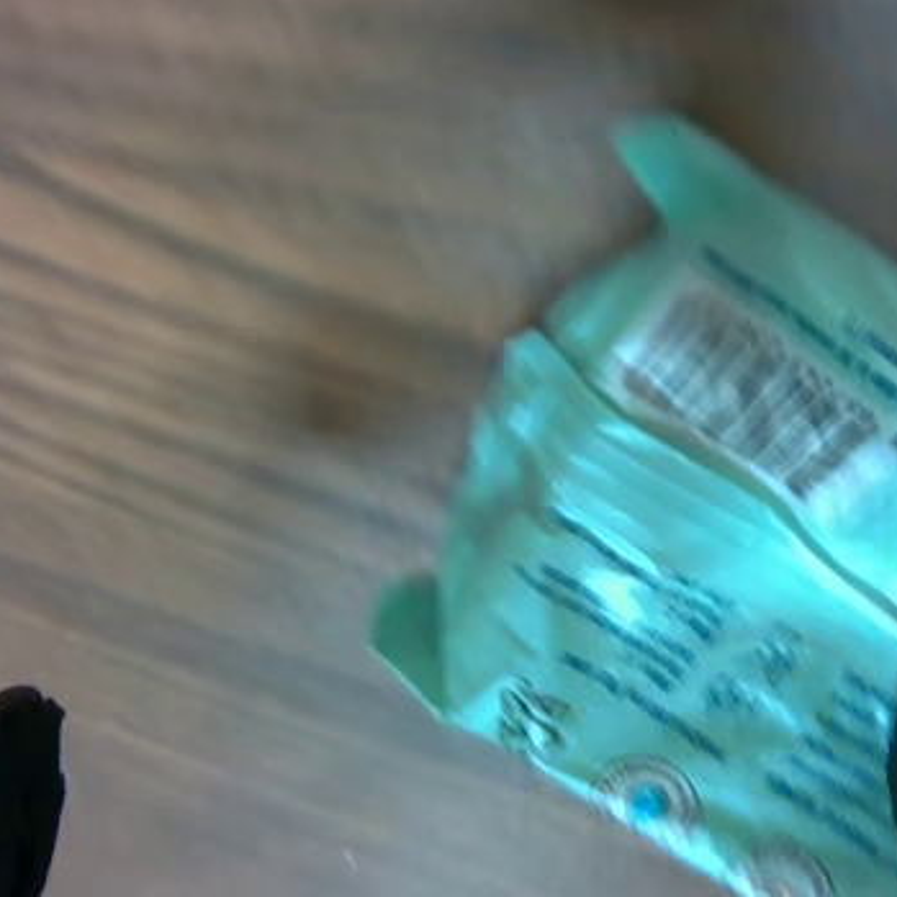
### The green packet is on the left or the right of the end effector?
right

### If the gripper moves 9 millimeters in the direction it points, is it still short of the green packet, or not? Answer yes or no.
yes

### Looking at the wrist camera feed, what's the up/down separation between the green packet and the gripper's pointing line, in millimeters? A rough figure will do.
16 up

